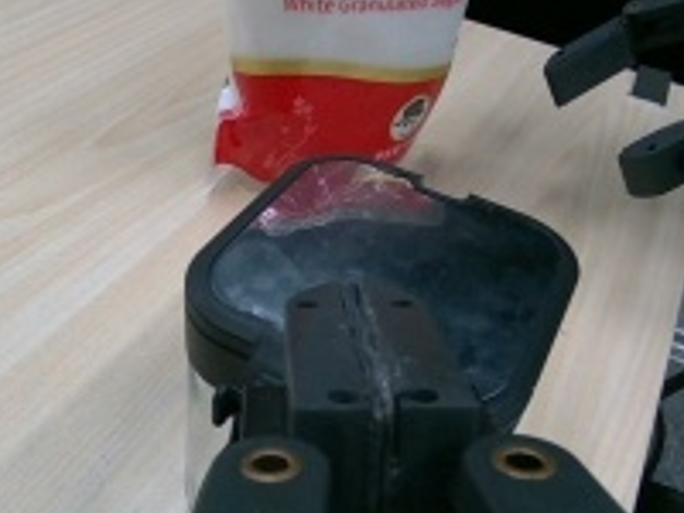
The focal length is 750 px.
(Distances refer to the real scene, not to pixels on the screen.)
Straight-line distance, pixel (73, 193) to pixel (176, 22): 7.1 inches.
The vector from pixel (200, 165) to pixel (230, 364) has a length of 8.5 inches.
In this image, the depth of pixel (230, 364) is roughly 5.2 inches.
